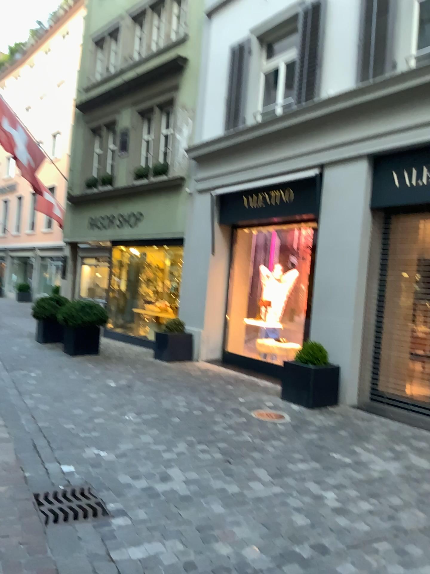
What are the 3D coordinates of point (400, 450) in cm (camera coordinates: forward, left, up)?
(411, -161, -146)

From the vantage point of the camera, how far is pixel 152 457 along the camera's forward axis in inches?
144

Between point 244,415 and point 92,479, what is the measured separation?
2065 mm

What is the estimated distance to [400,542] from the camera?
263 centimetres

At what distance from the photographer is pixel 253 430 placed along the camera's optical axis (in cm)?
445

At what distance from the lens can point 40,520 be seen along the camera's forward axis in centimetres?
262

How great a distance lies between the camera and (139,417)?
4.64m

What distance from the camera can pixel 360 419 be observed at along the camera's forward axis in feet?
16.3

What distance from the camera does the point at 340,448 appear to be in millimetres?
4109

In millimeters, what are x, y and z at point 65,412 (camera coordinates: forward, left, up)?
(4684, 1466, -1293)

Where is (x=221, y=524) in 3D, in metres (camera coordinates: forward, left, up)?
(2.69, -0.04, -1.37)

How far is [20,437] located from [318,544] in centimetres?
258

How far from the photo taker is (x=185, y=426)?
14.6ft

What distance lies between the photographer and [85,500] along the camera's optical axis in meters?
2.90
